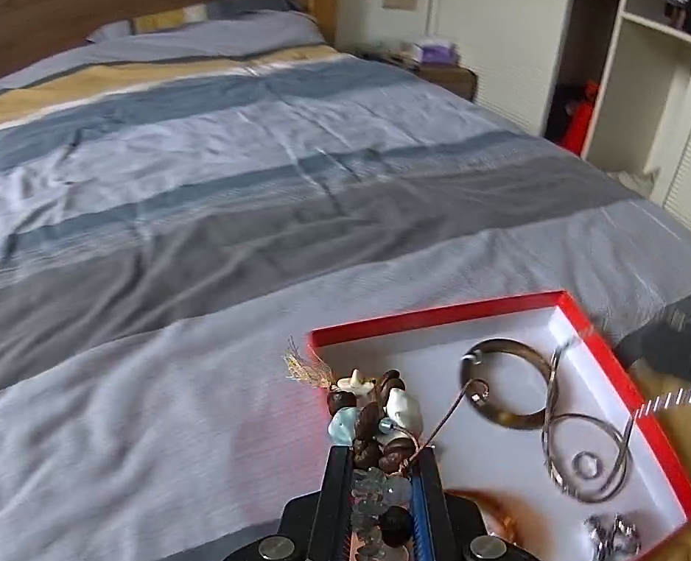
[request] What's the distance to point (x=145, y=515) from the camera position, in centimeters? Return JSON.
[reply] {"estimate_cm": 21.7}
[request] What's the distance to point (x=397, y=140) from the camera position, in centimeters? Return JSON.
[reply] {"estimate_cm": 68.4}
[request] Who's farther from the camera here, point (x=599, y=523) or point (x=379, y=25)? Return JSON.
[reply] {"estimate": "point (x=379, y=25)"}
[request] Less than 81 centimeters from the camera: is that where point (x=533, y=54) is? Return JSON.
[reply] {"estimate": false}
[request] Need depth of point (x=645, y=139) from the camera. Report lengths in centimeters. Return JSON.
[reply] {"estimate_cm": 144.9}
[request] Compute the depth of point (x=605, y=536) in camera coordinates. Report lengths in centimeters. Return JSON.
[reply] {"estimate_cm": 21.0}
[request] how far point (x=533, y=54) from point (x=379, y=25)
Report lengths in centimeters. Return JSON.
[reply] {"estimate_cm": 71.6}
